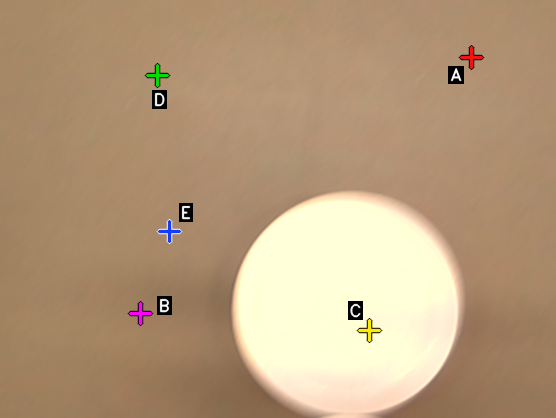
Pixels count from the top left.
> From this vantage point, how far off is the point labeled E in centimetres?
56.3 centimeters
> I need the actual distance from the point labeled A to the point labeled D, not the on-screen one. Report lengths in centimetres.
25.9 centimeters
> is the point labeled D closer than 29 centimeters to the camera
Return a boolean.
false
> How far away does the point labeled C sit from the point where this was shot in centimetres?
54.6 centimeters
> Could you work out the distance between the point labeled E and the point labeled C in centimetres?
18.8 centimeters
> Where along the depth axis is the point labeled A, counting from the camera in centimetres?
54.3 centimeters
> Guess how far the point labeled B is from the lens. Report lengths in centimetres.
56.6 centimeters
